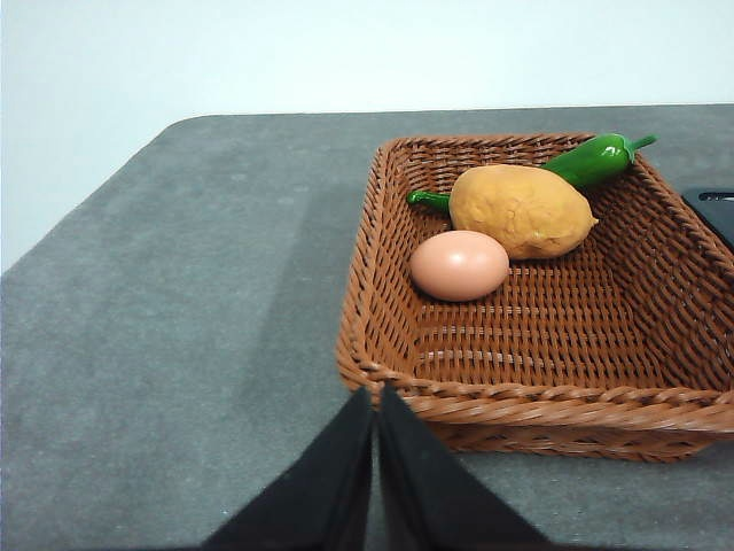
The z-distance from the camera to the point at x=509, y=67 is 67.4 cm.
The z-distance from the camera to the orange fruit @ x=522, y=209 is 32.5 cm.
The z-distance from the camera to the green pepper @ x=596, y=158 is 36.8 cm.
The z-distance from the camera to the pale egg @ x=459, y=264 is 30.3 cm.
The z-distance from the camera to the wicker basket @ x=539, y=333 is 30.0 cm.
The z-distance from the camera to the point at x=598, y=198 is 39.4 cm.
